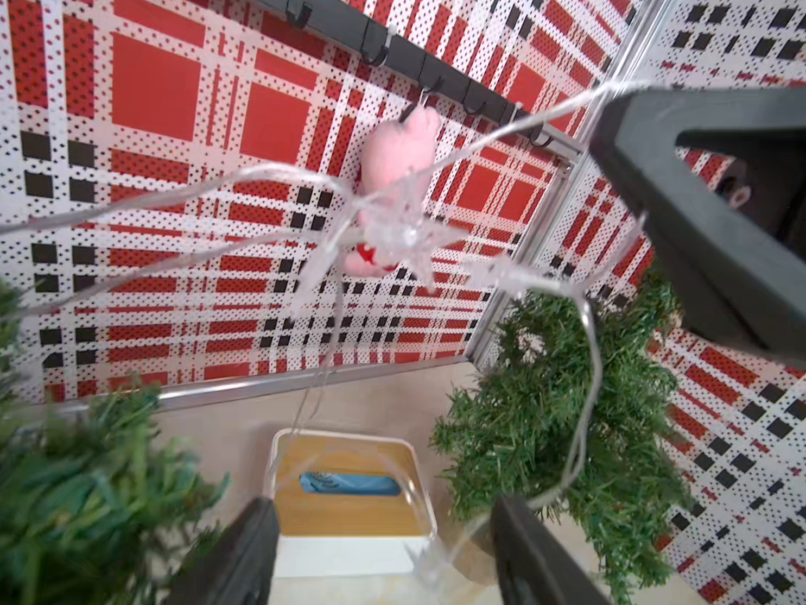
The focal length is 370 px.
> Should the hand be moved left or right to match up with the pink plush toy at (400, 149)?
My answer: right.
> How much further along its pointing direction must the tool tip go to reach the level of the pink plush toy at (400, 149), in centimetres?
37.0 cm more.
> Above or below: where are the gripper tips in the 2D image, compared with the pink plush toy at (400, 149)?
The gripper tips appear below the pink plush toy at (400, 149) in the 2D image.
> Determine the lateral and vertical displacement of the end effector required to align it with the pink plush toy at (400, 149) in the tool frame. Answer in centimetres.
It's 2.0 cm to the right and 5.1 cm up in the gripper's frame.
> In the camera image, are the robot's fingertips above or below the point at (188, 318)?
In the camera image, the robot's fingertips are below the point at (188, 318).
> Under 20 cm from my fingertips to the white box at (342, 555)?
no
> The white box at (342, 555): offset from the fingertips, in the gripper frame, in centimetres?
In the end effector's own frame, reaching the white box at (342, 555) takes a move of 3.9 cm to the left, 28.0 cm down and 15.7 cm forward.
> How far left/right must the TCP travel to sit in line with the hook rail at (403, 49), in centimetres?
Just about 2.3 cm to the right.
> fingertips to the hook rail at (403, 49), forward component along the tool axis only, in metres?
0.407 m more.
